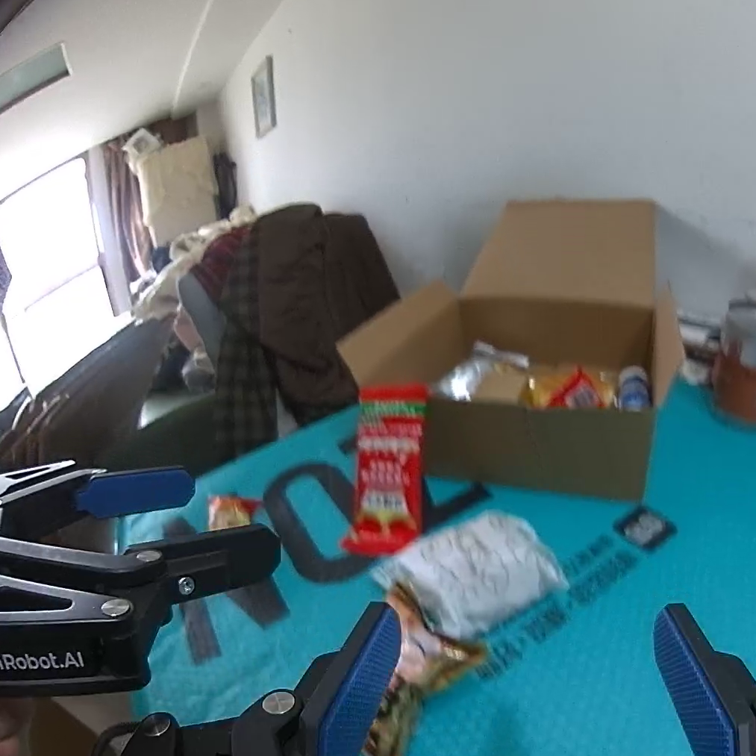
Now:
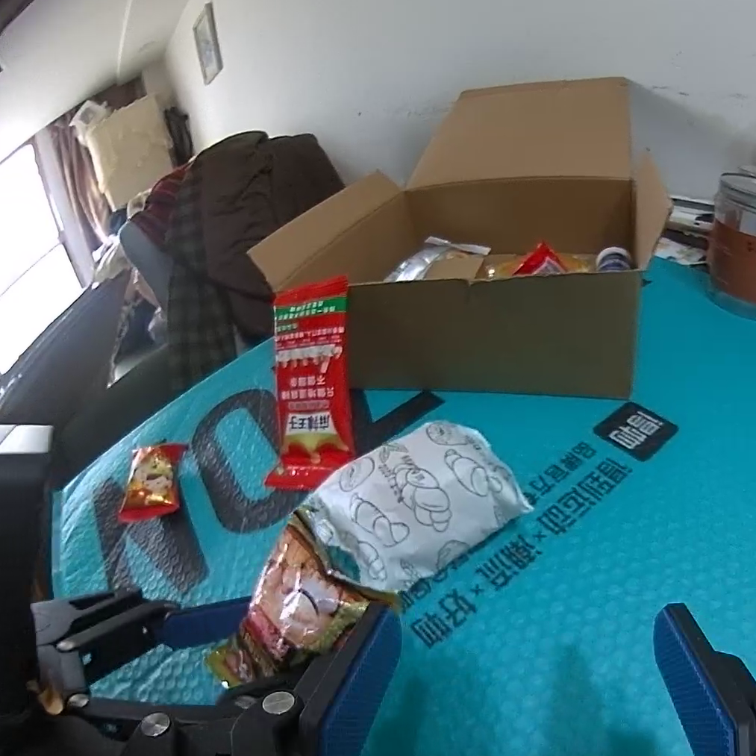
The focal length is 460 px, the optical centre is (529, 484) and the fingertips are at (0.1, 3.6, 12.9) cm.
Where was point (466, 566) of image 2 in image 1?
[514, 624]
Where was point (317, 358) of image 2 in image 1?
[397, 450]
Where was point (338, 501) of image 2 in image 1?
[421, 568]
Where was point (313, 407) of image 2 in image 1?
[389, 490]
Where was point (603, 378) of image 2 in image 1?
[620, 484]
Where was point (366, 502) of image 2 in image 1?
[448, 572]
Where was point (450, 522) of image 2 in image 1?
[508, 590]
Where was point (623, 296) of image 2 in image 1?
[642, 425]
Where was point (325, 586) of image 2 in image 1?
[429, 637]
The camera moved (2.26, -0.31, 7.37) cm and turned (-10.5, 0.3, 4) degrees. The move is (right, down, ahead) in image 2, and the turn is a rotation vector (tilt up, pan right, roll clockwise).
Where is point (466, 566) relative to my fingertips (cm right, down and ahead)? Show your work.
Same point in image 1: (514, 624)
Lens distortion: small
With the camera's turn undone = (514, 624) rotated by (10.5, -0.3, -4) degrees = (519, 537)
Parallax in x = 519 - 466 = 53 px
Pixels from centre = 519 - 529 = -10 px
Depth = (focal length * move right - pixels from centre * move ahead) / parallax = (460 * 2.26 - (-10) * 7.37) / 53 = (1039.6 - (-73.7)) / 53 = 1113.3 / 53 = 21.0 cm
Right of the camera = (x - centre x) * depth / focal length = (466 - 529) * 21.0 / 460 = -2.9 cm
Down from the camera = (y - centre y) * depth / focal length = (566 - 484) * 21.0 / 460 = 3.7 cm
Offset = (right, down, depth) - fingertips = (-2.9, 3.7, 21.0) - (0.1, 3.6, 12.9) = (-3.0, 0.1, 8.1) cm
If I closed now, would that point be between the fingertips? no
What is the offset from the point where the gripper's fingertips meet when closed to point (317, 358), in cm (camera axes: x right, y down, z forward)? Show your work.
Same point in image 1: (397, 450)
Lens distortion: too large to triangulate
Depth ≈ 24.5 cm
Right of the camera ≈ -12.6 cm
Down from the camera ≈ -7.5 cm
Offset = (right, down, depth) - fingertips = (-12.6, -7.5, 24.5) - (0.1, 3.6, 12.9) = (-12.7, -11.1, 11.6) cm
If I closed now, would that point be between the fingertips? no
